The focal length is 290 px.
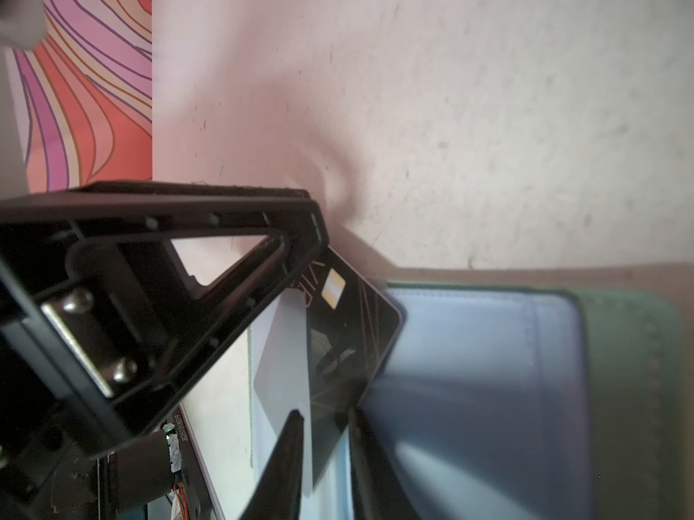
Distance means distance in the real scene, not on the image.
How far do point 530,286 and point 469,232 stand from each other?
0.017 m

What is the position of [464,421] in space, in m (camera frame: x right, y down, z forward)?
(0.030, 0.039, 0.078)

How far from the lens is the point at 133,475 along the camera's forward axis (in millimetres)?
281

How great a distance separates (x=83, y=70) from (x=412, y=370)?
2.063 feet

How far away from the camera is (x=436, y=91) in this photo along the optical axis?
0.079m

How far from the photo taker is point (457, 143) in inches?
2.96

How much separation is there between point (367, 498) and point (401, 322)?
0.043 metres

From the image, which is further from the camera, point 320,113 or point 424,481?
point 320,113

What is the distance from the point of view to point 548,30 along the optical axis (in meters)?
0.062

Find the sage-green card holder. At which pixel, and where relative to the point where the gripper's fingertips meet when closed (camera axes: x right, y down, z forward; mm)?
[626,360], offset (59, -33, -38)

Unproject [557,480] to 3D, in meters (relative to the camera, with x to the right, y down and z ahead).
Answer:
(0.042, 0.042, 0.063)

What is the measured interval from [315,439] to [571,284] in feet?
0.311

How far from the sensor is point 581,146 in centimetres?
5.9

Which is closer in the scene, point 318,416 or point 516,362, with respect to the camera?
point 516,362

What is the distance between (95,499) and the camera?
25.0 cm

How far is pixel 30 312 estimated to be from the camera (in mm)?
59

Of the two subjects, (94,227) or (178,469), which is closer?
(94,227)

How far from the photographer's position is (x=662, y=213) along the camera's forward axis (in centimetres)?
5.3
